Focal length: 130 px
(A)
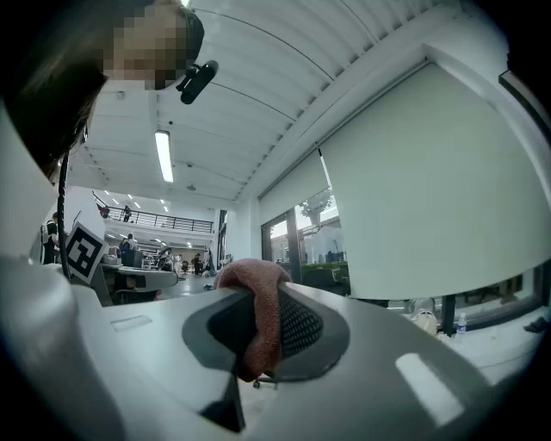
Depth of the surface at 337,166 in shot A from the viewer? 1.31 metres.
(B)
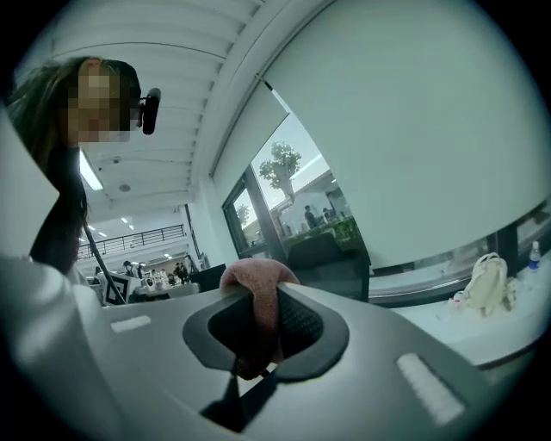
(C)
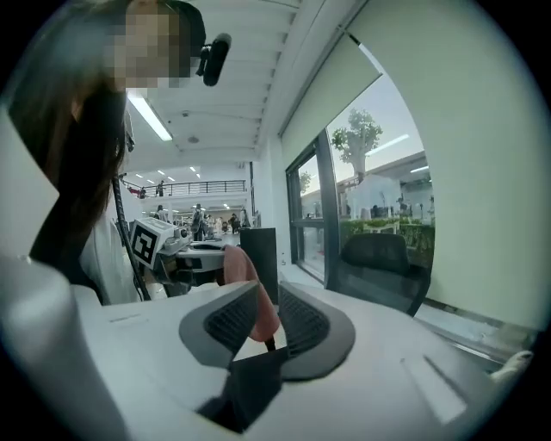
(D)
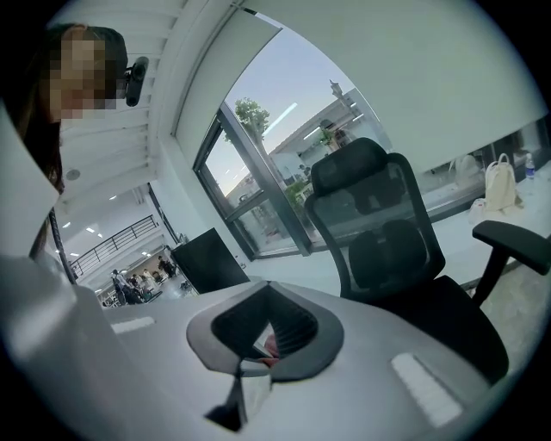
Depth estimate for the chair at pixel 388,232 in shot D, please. 0.42 metres.
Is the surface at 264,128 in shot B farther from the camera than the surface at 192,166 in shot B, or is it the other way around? The surface at 192,166 in shot B.
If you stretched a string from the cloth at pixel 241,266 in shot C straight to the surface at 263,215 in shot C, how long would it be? 2.66 metres.
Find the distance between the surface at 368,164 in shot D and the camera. 0.46 metres.
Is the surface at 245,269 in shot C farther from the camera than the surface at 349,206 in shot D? No.
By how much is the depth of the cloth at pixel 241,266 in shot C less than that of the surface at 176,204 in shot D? 1.66 metres.
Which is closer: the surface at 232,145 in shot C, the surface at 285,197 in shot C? The surface at 285,197 in shot C.
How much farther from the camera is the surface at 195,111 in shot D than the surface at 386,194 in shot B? 0.53 metres.
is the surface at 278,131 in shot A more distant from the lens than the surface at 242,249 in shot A No.
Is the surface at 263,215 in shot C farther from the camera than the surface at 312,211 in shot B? Yes.
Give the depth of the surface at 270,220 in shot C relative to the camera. 2.23 metres.
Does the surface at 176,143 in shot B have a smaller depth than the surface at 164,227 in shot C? No.
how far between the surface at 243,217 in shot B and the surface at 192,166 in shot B 1.47 metres.
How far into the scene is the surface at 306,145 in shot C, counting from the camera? 1.29 metres.
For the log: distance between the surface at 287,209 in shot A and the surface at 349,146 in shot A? 1.22 metres.
